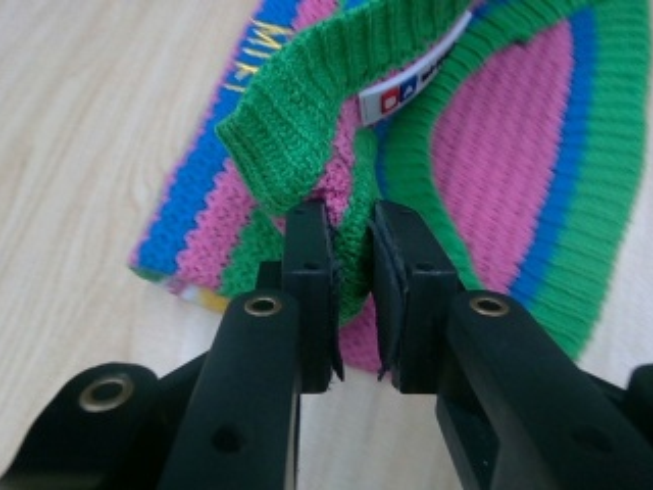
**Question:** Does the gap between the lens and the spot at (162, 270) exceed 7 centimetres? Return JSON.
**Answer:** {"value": true}

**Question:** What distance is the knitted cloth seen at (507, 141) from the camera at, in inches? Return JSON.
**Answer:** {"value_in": 6.0}

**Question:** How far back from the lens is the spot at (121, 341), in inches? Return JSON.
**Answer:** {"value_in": 6.1}

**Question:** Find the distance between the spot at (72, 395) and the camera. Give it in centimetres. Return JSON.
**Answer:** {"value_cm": 5.7}

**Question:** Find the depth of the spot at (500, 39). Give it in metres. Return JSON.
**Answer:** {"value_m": 0.165}

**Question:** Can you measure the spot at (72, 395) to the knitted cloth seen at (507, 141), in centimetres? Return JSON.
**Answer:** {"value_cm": 14.5}

